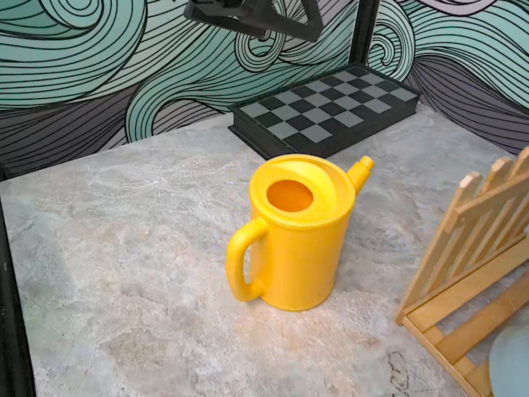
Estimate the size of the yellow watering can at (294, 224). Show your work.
Physical span ≈ 14.2 cm
Endpoints: (268, 302), (317, 157)
Apparent span = sqrt((317 - 268)^2 + (302 - 157)^2) = 153 px
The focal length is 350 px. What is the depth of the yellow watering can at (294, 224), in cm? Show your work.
Distance = focal length * physical span / apparent span = 350 * 14.2 / 153 = 32.5 cm
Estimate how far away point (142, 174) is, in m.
0.498
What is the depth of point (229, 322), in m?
0.352
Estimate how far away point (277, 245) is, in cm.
31.1
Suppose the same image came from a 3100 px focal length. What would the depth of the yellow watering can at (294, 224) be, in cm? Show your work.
Distance = focal length * physical span / apparent span = 3100 * 14.2 / 153 = 287.7 cm
